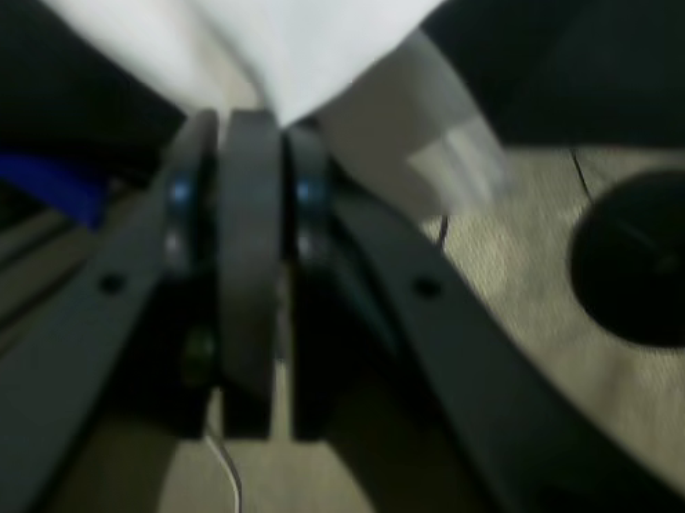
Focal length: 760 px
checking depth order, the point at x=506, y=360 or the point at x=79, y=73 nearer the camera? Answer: point at x=506, y=360
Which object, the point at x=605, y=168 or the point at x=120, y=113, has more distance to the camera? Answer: point at x=605, y=168
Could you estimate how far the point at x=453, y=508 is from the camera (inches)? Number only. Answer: 2.7
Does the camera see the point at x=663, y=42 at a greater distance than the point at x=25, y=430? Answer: yes
